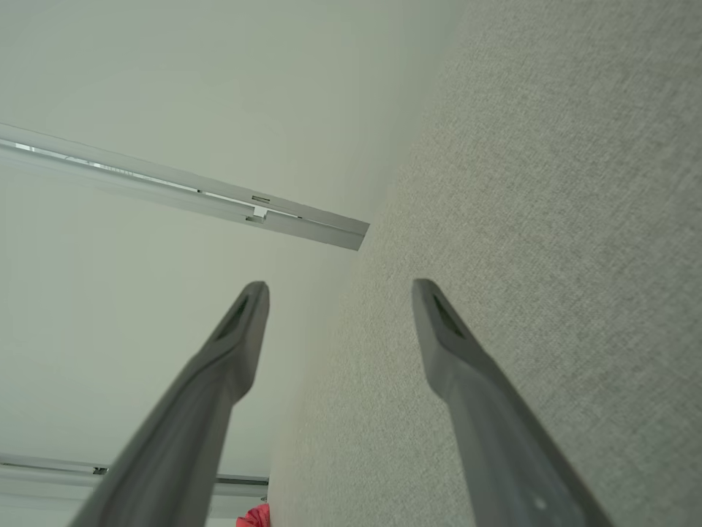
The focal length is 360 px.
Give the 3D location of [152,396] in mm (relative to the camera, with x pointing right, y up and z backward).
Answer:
(-548, -368, -959)

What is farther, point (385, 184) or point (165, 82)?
point (385, 184)

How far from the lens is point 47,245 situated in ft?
2.263

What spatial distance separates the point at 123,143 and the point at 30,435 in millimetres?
978

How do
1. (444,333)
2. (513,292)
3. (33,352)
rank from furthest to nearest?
(33,352) → (513,292) → (444,333)

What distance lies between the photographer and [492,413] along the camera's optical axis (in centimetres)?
7.1

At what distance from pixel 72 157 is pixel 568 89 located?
746mm

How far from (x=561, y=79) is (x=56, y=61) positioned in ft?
2.306

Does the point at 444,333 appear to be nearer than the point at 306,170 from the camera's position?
Yes

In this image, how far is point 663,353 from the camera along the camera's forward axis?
4.99 inches

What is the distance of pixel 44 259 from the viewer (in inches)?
27.74

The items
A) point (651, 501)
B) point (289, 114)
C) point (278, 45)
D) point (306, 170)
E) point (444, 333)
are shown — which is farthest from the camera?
point (306, 170)

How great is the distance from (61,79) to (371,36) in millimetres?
508

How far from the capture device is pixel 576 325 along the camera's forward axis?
0.514 feet

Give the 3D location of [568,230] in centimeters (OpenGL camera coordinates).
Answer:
(9.8, 1.5, -16.9)

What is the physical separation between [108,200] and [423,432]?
2.320 feet

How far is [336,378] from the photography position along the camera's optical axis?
395 millimetres

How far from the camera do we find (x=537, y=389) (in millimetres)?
166

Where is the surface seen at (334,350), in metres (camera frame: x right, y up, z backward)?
(-0.020, -0.104, -0.432)

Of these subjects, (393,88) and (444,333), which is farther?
(393,88)

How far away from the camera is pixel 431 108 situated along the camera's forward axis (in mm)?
353

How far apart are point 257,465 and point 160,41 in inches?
49.10

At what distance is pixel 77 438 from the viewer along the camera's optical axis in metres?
1.016
